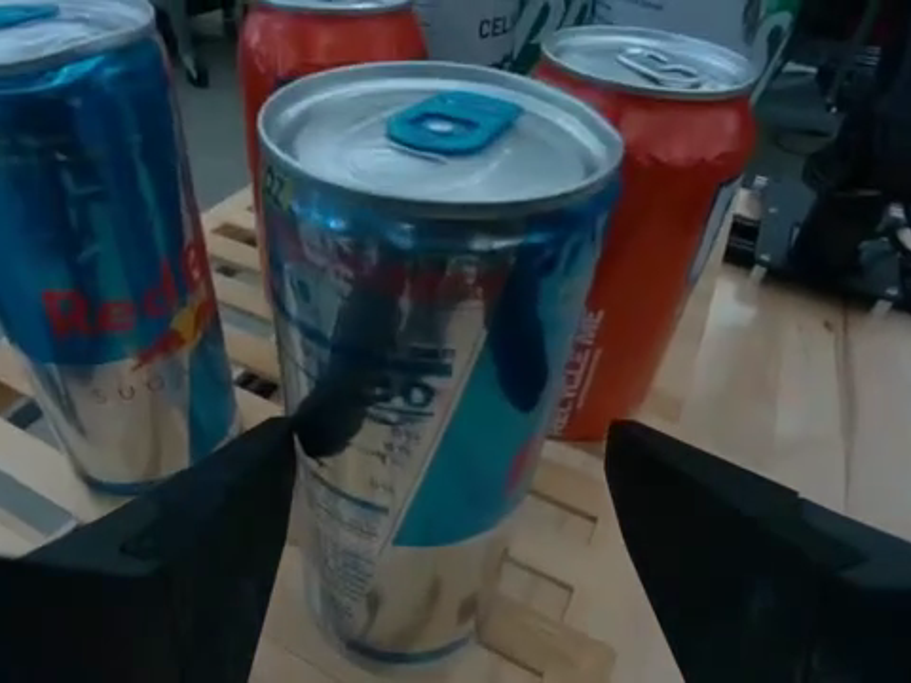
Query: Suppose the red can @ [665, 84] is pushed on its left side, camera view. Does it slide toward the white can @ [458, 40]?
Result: No.
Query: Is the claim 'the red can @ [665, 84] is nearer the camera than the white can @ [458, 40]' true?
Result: Yes.
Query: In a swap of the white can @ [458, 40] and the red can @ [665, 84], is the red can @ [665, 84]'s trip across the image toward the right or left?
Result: Left.
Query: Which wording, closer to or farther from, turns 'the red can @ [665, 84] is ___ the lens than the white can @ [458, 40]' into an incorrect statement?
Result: Farther from.
